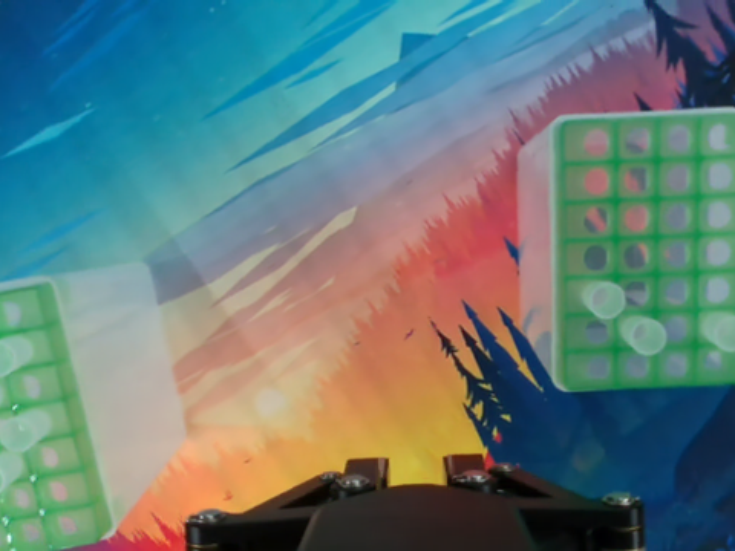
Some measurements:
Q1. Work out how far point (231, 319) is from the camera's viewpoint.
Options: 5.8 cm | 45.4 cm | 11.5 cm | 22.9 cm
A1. 45.4 cm

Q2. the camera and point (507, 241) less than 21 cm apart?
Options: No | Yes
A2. No

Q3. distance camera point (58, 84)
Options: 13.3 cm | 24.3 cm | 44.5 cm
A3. 44.5 cm

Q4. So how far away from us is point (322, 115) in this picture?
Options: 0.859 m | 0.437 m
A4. 0.437 m

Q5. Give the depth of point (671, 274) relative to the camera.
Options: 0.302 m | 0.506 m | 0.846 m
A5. 0.302 m

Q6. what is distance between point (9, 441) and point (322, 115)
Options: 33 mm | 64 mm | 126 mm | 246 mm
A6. 246 mm

